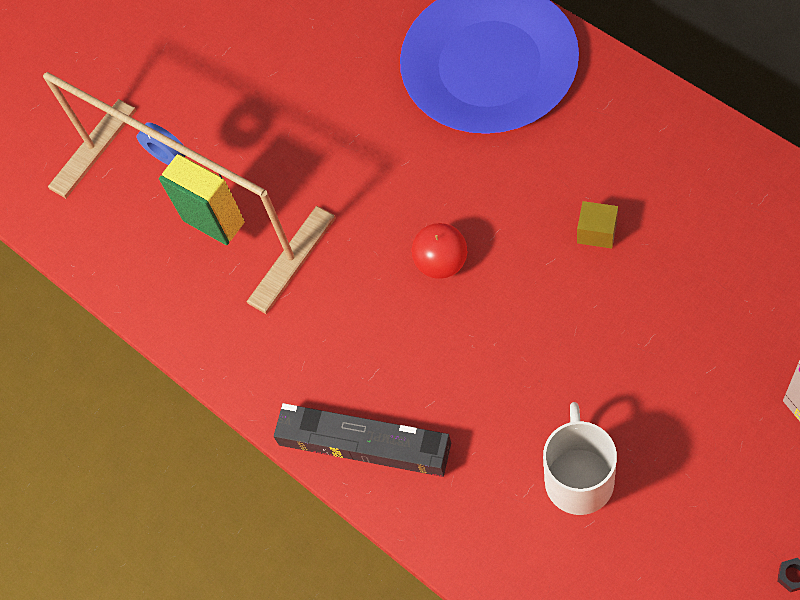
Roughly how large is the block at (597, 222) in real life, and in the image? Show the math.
Real size: about 5.3 cm
Edge pixels: (594, 245), (600, 204)
Apparent size = sqrt((600 - 594)^2 + (245 - 204)^2) = 41 px
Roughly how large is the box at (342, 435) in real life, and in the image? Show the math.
Real size: about 21.1 cm
Edge pixels: (277, 423), (448, 455)
Apparent size = sqrt((448 - 277)^2 + (455 - 423)^2) = 174 px
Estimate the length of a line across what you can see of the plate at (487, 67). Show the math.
Real size: about 23.9 cm
Edge pixels: (400, 67), (577, 67)
Apparent size = 577 - 400 = 177 px
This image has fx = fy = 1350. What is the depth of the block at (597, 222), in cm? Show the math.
Depth = focal length * real size / apparent size = 1350 * 5.3 / 41 = 174.5 cm
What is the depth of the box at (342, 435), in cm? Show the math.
Depth = focal length * real size / apparent size = 1350 * 21.1 / 174 = 163.7 cm
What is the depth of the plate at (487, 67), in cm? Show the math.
Depth = focal length * real size / apparent size = 1350 * 23.9 / 177 = 182.3 cm
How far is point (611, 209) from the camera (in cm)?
169.0
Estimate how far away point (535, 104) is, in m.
1.798
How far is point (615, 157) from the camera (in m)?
1.766
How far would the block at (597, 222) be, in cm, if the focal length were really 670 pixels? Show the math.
Depth = focal length * real size / apparent size = 670 * 5.3 / 41 = 86.6 cm
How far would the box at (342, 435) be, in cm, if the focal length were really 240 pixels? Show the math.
Depth = focal length * real size / apparent size = 240 * 21.1 / 174 = 29.1 cm
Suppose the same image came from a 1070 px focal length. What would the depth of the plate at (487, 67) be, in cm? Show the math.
Depth = focal length * real size / apparent size = 1070 * 23.9 / 177 = 144.5 cm
